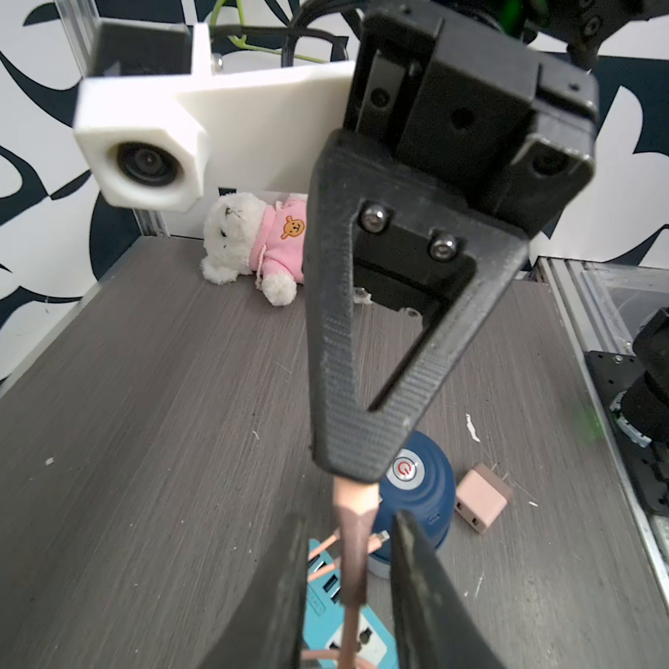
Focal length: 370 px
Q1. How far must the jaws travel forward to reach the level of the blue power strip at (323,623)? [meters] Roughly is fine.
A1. 0.09 m

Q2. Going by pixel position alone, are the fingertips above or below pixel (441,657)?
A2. above

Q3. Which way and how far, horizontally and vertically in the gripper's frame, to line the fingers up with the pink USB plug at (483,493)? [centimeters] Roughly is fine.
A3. right: 13 cm, down: 21 cm

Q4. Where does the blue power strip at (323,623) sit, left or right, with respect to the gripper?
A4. left

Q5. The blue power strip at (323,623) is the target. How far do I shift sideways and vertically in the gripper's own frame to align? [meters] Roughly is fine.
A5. left: 0.01 m, down: 0.23 m

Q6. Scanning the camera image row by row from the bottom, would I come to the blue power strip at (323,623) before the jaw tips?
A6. yes

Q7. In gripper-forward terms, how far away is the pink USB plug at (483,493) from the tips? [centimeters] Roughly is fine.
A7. 19 cm

